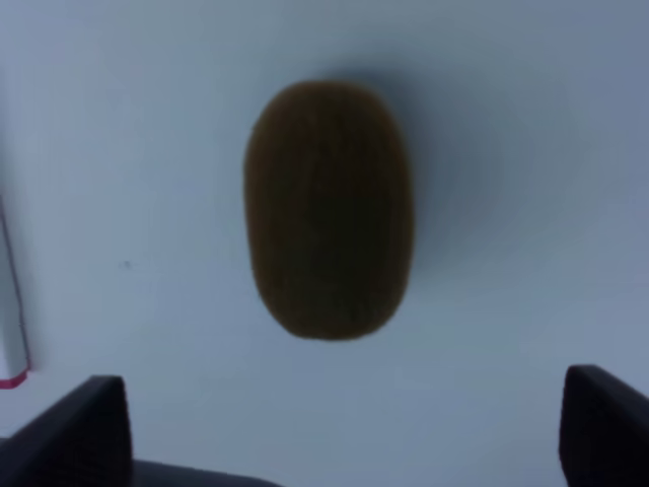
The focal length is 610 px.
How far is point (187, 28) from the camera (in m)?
0.213
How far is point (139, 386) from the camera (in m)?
0.264
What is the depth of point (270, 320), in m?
0.244
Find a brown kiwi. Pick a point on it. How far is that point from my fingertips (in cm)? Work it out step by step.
Where the fingertips would meet: pixel (346, 404), depth ≈ 12.0 cm
Brown kiwi: pixel (330, 208), depth ≈ 17.9 cm
Forward = object depth - fingertip depth = 17.9 - 12.0 = 5.9 cm
Right of the fingertips ≈ -0.3 cm
Down from the fingertips ≈ -4.2 cm
Straight-line distance = √(forward² + right² + down²) = √(5.9² + (-0.3)² + (-4.2)²) = 7.2 cm
